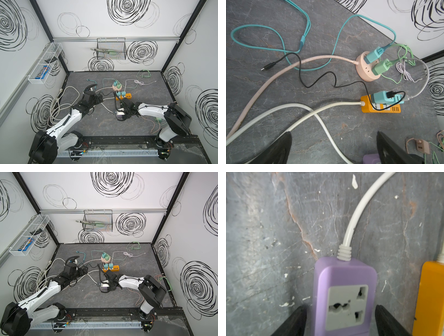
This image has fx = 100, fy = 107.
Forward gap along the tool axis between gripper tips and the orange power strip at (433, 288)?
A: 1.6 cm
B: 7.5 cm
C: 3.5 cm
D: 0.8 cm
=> C
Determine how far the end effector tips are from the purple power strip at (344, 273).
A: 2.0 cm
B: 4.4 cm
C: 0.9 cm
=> B
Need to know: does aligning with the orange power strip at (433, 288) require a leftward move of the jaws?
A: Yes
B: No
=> B
